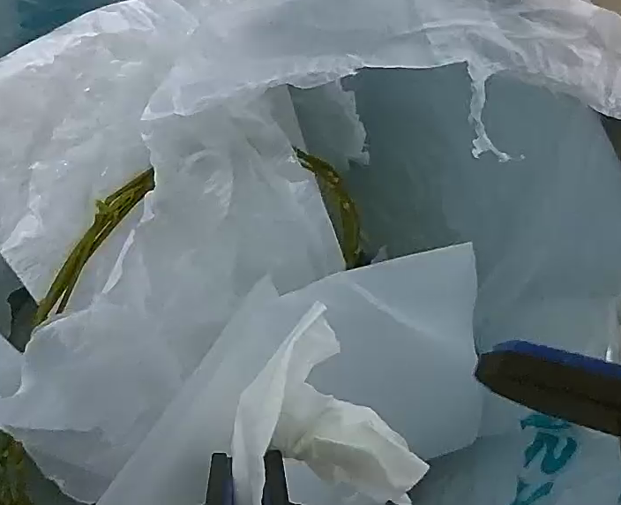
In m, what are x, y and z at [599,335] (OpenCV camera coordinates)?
(0.091, 0.023, 0.152)

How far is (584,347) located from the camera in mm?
156

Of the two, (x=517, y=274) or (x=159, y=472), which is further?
(x=517, y=274)

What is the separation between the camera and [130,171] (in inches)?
4.53

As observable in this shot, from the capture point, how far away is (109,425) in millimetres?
117

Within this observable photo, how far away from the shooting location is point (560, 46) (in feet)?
0.349

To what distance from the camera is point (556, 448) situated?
15.8cm

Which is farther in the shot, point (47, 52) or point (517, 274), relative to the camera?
point (517, 274)

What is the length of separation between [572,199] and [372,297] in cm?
7.0

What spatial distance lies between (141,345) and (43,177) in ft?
0.139

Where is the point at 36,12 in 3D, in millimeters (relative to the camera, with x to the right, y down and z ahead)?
(-66, -63, 116)

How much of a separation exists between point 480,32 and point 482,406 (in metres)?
0.130

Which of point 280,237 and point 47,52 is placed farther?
point 280,237

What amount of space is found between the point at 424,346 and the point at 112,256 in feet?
0.294

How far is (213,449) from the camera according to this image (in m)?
0.112

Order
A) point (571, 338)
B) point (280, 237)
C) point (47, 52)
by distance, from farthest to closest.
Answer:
point (571, 338) > point (280, 237) > point (47, 52)

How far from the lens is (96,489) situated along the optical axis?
123mm

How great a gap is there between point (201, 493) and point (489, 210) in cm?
12.5

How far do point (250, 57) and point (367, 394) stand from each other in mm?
92

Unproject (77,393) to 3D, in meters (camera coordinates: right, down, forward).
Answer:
(-0.051, 0.030, 0.109)

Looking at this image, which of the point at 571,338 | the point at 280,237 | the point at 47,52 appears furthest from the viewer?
the point at 571,338

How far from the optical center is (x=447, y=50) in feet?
0.329

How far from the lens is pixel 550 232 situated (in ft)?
0.529
